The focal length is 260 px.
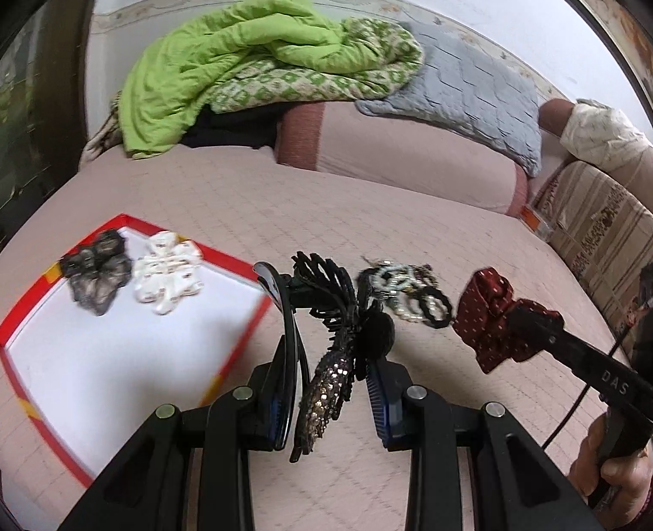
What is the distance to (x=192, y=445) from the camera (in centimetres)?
6.1

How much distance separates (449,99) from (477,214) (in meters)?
0.325

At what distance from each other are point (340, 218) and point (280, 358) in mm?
368

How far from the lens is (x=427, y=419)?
6.2cm

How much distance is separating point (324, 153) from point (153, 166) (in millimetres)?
404

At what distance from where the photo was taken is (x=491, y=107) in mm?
568

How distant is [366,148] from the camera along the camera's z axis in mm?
598

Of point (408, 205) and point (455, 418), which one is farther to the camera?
point (408, 205)

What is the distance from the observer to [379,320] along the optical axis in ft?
0.357

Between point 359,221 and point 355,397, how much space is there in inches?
12.01

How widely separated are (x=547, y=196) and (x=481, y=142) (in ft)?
1.027

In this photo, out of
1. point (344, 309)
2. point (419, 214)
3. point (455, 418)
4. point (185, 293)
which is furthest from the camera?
point (419, 214)

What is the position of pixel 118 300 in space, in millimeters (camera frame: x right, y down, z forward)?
(-220, 35, 212)

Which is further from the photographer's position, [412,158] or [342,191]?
[412,158]

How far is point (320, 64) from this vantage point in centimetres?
50.4

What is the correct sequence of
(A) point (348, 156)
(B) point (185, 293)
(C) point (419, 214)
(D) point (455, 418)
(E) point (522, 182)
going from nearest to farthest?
(D) point (455, 418) → (B) point (185, 293) → (C) point (419, 214) → (A) point (348, 156) → (E) point (522, 182)

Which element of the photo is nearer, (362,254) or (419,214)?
(362,254)

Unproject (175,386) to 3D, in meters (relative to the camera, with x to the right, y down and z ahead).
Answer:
(-0.127, 0.099, 0.177)

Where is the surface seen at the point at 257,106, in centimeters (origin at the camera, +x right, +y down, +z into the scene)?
(-17.2, -39.8, 55.4)

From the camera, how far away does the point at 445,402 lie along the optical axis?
68 millimetres

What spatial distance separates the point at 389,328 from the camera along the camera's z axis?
0.106 m

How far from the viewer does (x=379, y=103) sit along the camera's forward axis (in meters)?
0.561

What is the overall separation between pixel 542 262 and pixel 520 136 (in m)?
0.421
